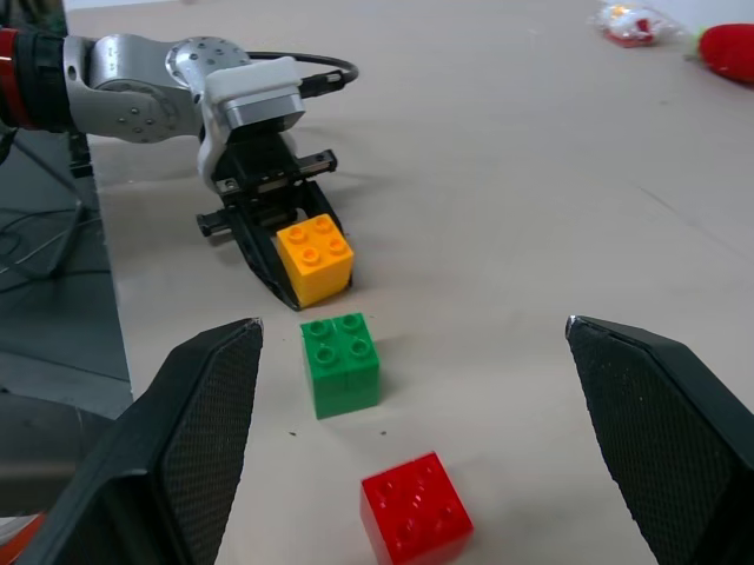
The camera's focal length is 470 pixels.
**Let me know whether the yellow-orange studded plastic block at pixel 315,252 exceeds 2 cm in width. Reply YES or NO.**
YES.

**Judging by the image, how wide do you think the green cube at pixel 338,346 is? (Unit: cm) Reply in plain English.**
The green cube at pixel 338,346 has a width of 3.2 cm.

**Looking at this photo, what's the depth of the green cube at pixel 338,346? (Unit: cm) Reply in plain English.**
The green cube at pixel 338,346 lies at roughly 21.8 cm from the camera.

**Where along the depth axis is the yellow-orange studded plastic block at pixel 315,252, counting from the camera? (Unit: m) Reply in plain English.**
The yellow-orange studded plastic block at pixel 315,252 is at a depth of 0.253 m.

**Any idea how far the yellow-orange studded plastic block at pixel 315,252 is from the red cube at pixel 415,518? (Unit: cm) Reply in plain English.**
The yellow-orange studded plastic block at pixel 315,252 and the red cube at pixel 415,518 are 14.1 cm apart.

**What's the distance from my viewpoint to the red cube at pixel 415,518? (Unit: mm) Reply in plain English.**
The range from the camera to the red cube at pixel 415,518 is 166 mm.

